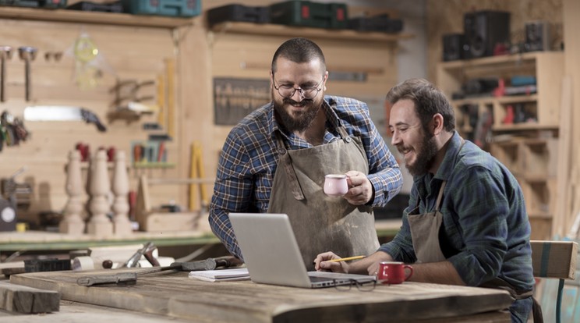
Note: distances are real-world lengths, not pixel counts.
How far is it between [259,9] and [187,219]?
1.87 metres

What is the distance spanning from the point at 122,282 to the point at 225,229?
0.69 metres

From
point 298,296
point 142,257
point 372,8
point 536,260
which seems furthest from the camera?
point 372,8

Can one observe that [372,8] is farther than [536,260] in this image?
Yes

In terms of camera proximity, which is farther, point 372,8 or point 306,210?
point 372,8

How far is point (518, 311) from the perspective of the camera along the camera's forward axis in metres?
2.83

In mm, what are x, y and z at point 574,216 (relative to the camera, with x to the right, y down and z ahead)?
(2035, 394, 6645)

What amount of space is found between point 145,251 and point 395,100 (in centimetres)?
143

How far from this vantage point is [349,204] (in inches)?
140

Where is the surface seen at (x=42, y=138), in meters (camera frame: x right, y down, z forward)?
(-1.78, -0.17, 6.68)

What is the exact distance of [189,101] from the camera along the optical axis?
24.0ft

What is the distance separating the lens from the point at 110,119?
6945 mm

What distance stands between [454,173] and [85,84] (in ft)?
14.9

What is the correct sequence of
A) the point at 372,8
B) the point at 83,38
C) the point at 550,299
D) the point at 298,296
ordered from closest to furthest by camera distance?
the point at 298,296 → the point at 550,299 → the point at 83,38 → the point at 372,8

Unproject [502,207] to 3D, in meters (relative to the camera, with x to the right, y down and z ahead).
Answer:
(0.61, 0.13, 2.67)

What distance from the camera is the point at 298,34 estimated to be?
759 cm

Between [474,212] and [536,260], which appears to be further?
[536,260]

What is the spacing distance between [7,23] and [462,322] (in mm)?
4961

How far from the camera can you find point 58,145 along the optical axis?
22.0 feet

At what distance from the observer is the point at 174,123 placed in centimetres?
720

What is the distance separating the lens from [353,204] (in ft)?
11.6

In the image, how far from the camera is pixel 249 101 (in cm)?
748

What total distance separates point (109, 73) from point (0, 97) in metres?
0.83
